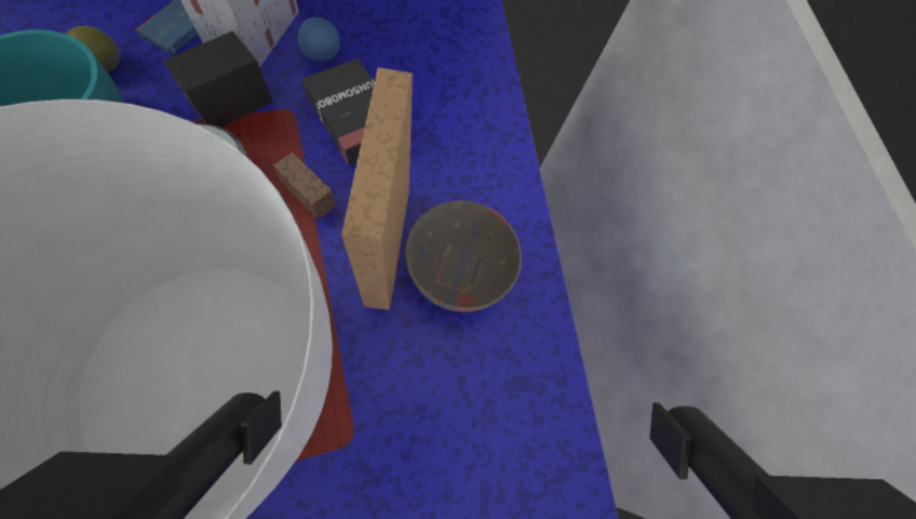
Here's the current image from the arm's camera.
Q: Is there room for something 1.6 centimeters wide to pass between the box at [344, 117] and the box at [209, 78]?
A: yes
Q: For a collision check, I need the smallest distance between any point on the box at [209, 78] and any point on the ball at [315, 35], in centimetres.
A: 5.5
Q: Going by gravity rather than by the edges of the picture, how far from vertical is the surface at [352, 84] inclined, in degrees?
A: 90
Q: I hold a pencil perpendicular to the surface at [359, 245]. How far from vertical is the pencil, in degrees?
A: 90
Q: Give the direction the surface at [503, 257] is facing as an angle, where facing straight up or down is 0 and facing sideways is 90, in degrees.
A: 57
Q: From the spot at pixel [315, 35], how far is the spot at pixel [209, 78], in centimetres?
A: 11.7
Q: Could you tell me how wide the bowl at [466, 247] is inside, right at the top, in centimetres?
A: 9.7
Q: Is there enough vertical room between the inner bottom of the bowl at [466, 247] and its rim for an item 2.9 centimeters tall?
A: yes
